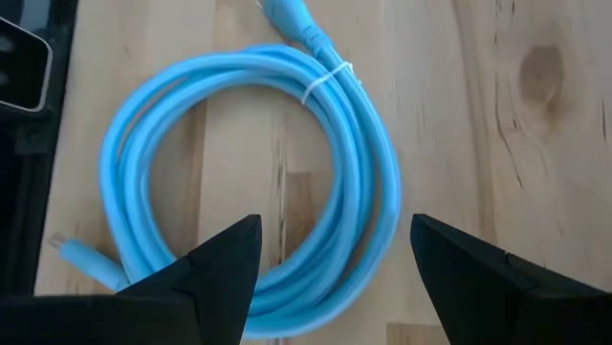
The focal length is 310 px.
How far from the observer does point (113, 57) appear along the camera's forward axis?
178 mm

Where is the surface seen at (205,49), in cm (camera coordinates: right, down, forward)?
(-5.8, -6.6, 16.6)

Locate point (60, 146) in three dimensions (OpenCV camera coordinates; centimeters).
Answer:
(-14.4, -1.5, 17.5)

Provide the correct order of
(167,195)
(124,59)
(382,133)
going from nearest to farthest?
1. (382,133)
2. (167,195)
3. (124,59)

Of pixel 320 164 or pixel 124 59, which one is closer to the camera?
pixel 320 164

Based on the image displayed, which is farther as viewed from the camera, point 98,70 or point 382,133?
point 98,70

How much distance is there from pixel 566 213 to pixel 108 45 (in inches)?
9.60

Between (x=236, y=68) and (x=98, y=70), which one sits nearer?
(x=236, y=68)

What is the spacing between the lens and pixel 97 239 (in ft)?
0.525

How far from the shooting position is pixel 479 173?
0.415ft

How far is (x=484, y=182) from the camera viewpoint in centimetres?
12.6

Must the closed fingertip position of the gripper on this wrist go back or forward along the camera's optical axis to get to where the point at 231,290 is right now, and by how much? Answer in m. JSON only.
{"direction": "back", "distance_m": 0.033}

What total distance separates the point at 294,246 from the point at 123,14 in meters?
0.170

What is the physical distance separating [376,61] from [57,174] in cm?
18.3

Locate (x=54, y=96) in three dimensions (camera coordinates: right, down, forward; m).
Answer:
(-0.148, -0.044, 0.175)

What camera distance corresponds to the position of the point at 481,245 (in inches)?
3.11

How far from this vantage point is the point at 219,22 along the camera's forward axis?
0.167 m

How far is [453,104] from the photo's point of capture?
0.133 m

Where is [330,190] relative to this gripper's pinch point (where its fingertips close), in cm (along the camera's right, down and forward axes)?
(-0.2, -1.1, 2.9)

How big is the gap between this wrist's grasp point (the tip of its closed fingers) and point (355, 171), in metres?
0.024

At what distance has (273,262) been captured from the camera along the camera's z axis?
0.138 metres

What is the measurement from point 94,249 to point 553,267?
0.684 feet

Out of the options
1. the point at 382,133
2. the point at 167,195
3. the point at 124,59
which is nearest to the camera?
the point at 382,133

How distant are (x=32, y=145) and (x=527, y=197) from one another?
25.1 cm

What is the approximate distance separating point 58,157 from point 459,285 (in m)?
0.209

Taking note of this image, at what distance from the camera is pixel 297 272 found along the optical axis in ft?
0.413

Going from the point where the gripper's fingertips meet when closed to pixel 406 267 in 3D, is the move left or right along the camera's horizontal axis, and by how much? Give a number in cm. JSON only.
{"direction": "right", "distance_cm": 2.8}
